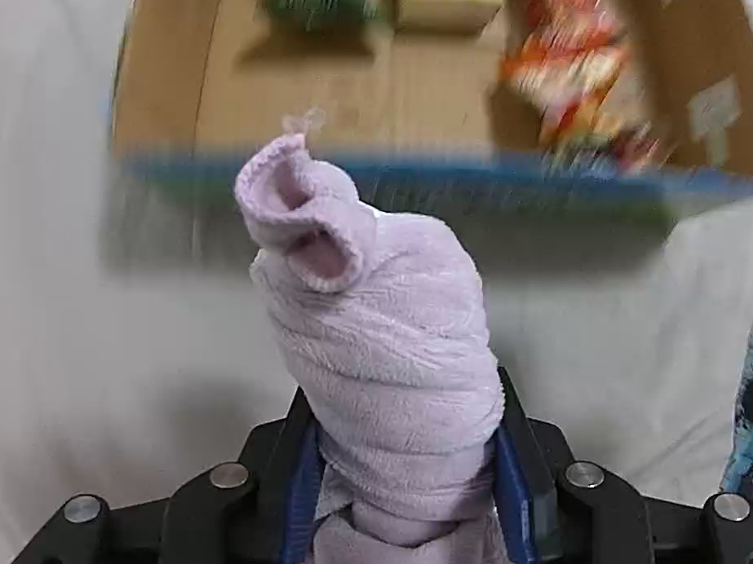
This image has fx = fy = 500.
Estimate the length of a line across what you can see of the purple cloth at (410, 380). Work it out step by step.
True span ~ 3.6 cm
Endpoints: (308, 397), (496, 367)
Span in the image = sqrt((496 - 308)**2 + (397 - 367)**2) = 190 px
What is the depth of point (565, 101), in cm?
28.0
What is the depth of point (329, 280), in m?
0.08
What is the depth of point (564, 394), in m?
0.27
